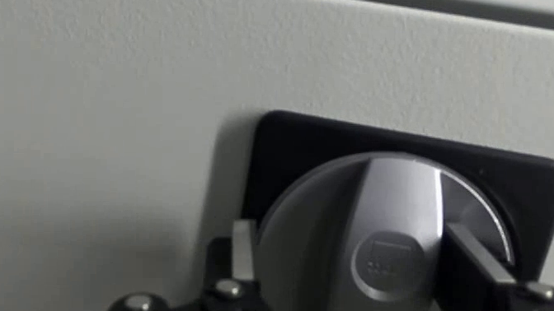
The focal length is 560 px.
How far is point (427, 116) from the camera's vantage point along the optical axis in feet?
0.58

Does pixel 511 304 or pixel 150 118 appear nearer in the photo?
pixel 511 304

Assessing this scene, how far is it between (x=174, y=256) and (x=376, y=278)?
65 mm

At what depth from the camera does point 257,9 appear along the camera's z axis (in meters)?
0.17

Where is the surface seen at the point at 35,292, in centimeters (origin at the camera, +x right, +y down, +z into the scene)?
(-8.2, 4.7, 18.4)

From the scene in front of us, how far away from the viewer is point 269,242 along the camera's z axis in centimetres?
17.1

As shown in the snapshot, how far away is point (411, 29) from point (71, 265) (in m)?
0.13

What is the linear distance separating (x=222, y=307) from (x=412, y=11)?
0.11m

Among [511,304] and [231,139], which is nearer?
[511,304]

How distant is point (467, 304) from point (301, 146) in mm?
65

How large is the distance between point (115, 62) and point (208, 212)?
56 mm

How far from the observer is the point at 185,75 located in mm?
177

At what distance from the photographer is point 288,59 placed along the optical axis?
0.577ft

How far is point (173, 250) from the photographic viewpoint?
0.597 feet

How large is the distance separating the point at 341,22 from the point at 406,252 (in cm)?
7.1

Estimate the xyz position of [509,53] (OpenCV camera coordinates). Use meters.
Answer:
(0.067, -0.029, 0.173)

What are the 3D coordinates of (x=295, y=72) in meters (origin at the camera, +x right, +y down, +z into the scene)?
(0.005, -0.025, 0.176)

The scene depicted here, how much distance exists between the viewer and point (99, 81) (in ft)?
0.58

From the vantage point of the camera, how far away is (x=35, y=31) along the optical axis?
0.17 meters

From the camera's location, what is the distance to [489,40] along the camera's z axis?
6.79 inches
